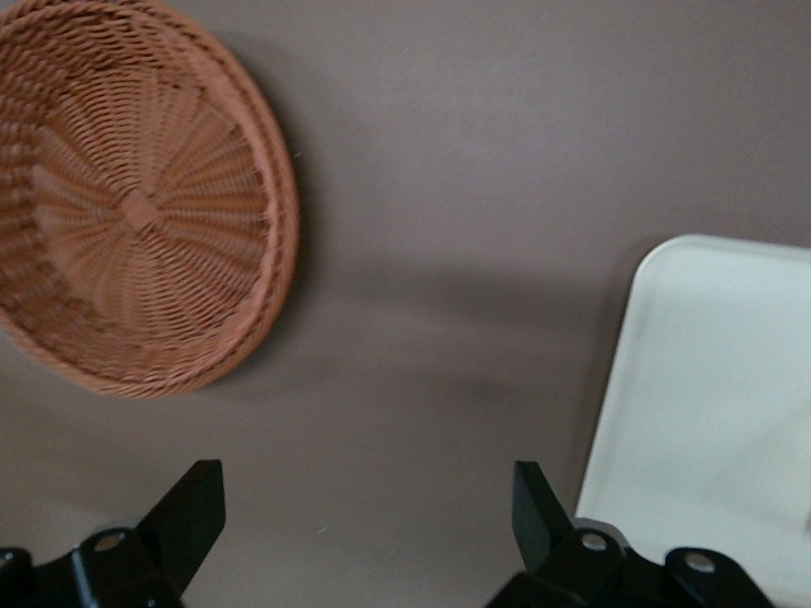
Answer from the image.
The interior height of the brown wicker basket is 4.6 centimeters.
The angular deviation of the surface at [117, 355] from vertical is 33°.
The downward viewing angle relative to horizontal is 73°.
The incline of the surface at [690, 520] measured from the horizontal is 0°.
